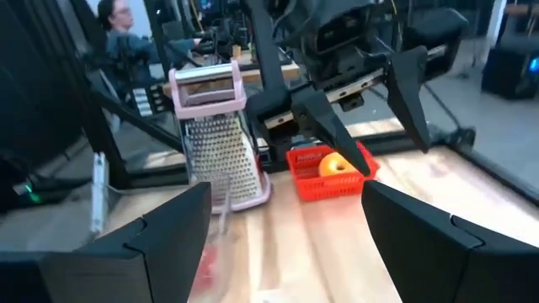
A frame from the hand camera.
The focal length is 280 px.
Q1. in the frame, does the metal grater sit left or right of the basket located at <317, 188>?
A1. Left.

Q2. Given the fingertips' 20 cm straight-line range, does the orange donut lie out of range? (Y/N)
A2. Y.

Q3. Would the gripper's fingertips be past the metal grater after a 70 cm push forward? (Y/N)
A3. Y.

